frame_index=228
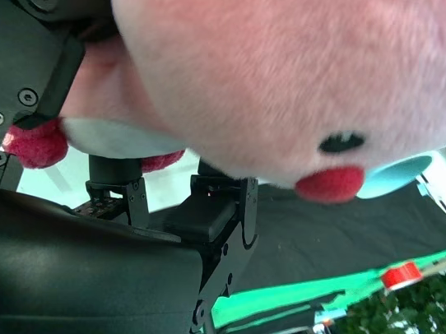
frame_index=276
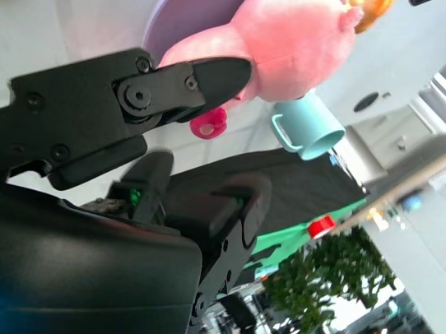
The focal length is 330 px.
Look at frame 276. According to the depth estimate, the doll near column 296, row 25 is 26.0cm from the camera.
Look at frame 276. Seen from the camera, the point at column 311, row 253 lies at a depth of 420.1cm.
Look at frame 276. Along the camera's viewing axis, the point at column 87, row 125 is 7.7cm out.
